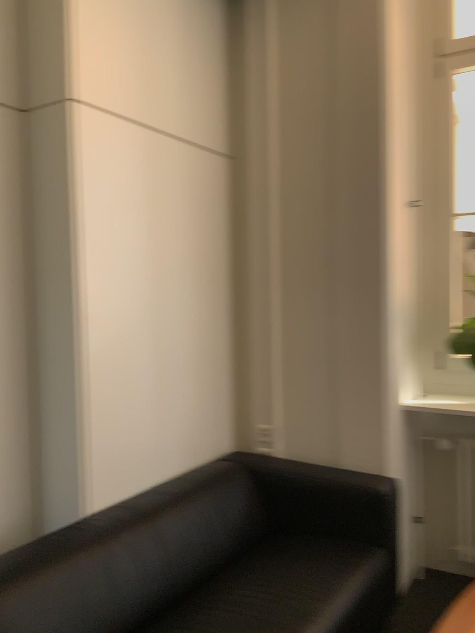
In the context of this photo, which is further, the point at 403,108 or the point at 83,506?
the point at 403,108

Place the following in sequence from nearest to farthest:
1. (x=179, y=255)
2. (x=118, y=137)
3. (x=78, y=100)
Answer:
1. (x=78, y=100)
2. (x=118, y=137)
3. (x=179, y=255)

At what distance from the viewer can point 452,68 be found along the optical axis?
113 inches

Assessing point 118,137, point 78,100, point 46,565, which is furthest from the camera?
point 118,137

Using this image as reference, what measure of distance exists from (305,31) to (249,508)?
7.34 feet

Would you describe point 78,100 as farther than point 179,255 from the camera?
No

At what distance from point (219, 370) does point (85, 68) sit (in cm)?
148

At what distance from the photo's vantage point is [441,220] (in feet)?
9.67

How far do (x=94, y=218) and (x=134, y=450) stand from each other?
935mm

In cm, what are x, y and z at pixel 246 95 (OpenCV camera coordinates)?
(4, -111, 287)

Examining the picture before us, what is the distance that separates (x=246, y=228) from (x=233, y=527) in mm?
1429

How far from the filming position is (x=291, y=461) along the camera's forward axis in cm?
265

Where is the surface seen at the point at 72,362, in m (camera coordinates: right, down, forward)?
(-0.60, 0.17, 2.07)

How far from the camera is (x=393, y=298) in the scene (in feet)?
8.42

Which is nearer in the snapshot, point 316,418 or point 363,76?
point 363,76

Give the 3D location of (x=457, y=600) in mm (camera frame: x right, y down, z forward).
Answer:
(747, 963, 1930)

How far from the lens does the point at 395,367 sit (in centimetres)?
259

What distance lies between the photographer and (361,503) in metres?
2.34

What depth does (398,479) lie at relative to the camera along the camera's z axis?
2.61m

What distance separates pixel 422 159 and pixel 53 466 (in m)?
2.30

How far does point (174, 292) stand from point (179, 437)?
648mm

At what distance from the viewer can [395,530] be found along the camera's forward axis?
237 centimetres

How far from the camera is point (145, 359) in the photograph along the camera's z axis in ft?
7.75
